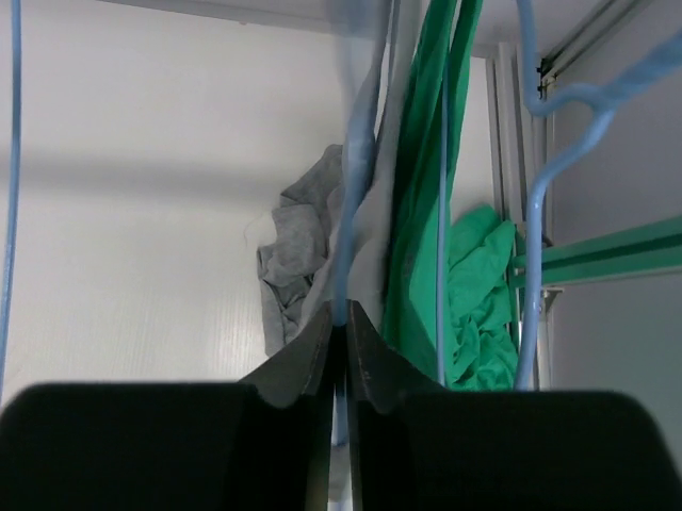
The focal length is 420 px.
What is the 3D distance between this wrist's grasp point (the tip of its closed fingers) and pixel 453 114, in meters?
0.148

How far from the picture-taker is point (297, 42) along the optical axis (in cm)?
55.9

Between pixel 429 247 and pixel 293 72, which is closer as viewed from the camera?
pixel 429 247

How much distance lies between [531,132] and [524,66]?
0.310ft

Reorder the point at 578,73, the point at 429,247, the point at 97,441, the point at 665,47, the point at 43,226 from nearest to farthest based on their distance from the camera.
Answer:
the point at 97,441
the point at 429,247
the point at 665,47
the point at 43,226
the point at 578,73

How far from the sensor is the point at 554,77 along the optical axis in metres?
0.625

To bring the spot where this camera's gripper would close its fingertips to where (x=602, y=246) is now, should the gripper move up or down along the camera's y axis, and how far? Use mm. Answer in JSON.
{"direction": "up", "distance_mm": 30}

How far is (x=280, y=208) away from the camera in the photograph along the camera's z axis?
512mm

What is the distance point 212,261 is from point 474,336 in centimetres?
32.9

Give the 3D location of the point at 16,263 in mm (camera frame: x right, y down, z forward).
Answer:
(-377, 3, 475)

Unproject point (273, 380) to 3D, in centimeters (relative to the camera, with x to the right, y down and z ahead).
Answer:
(-1.3, 2.3, 7.9)

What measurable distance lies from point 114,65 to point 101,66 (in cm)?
1.5

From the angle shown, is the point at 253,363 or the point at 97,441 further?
the point at 253,363

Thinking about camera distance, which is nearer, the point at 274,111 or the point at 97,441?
the point at 97,441

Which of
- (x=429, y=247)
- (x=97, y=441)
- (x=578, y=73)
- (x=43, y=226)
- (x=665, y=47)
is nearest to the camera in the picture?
(x=97, y=441)

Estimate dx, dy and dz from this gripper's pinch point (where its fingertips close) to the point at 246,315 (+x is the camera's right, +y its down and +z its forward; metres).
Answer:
(-0.113, 0.048, 0.350)

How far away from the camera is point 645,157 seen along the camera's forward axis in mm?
453

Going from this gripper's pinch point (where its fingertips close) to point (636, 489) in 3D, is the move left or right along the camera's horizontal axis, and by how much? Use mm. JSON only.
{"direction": "right", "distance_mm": 22}

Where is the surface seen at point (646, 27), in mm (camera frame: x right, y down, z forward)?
(346, -266, 469)

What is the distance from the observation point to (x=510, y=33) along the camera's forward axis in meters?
0.565

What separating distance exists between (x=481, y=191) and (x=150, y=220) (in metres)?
0.425

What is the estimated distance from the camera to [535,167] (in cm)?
54.9

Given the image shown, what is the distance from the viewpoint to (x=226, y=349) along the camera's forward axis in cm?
49.1

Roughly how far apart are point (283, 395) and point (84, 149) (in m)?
0.553

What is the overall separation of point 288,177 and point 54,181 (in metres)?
0.279

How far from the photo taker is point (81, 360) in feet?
1.541

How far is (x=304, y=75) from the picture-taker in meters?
0.553
